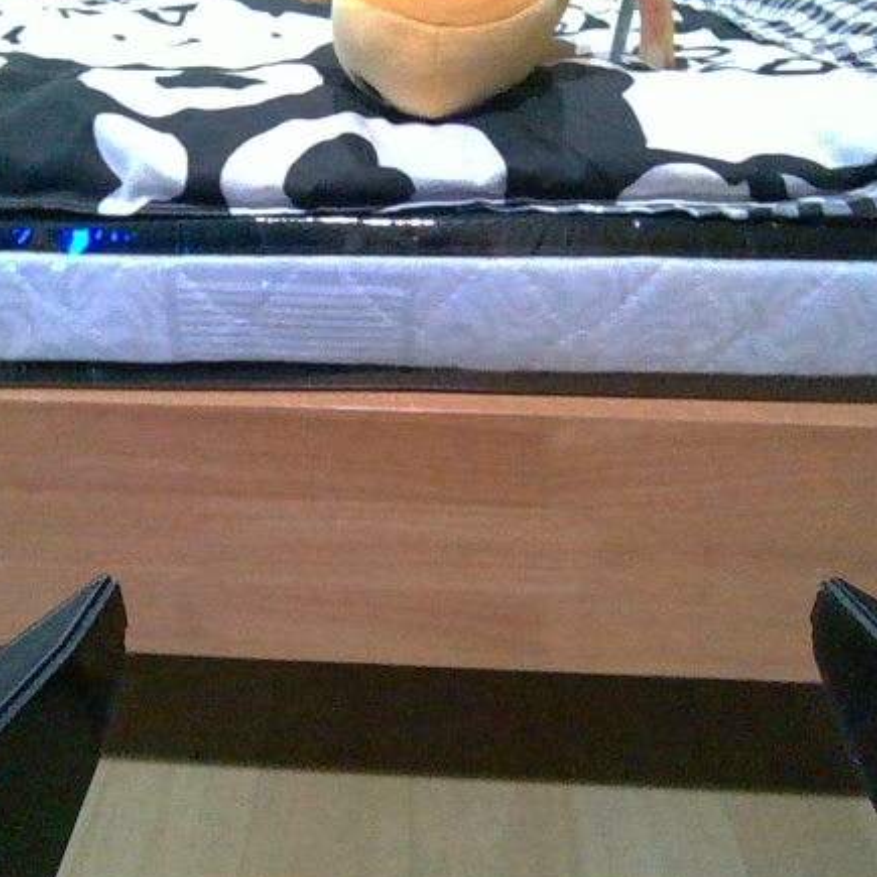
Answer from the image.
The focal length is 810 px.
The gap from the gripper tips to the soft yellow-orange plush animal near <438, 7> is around 31 cm.
